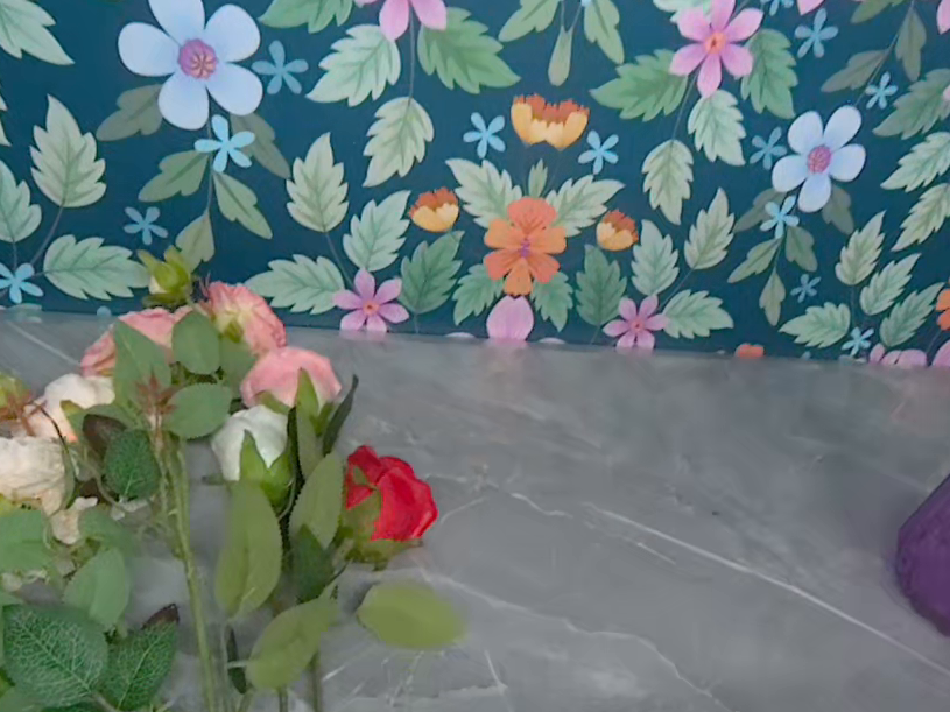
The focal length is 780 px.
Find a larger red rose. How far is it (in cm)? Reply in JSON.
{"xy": [374, 473], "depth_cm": 45.1}
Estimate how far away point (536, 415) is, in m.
0.611
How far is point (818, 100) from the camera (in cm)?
65.9
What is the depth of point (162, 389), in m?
0.443
